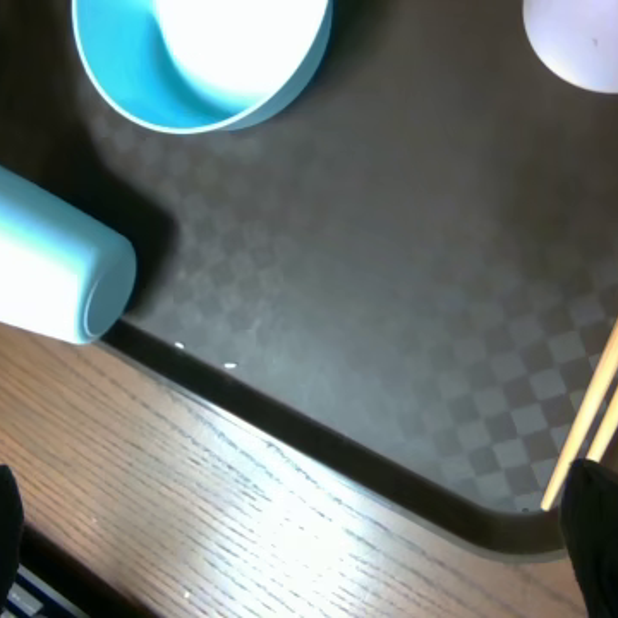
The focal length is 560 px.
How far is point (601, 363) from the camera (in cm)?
22.9
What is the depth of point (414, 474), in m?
0.261
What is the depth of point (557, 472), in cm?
23.8
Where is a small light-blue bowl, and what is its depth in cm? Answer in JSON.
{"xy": [201, 66], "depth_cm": 27.7}
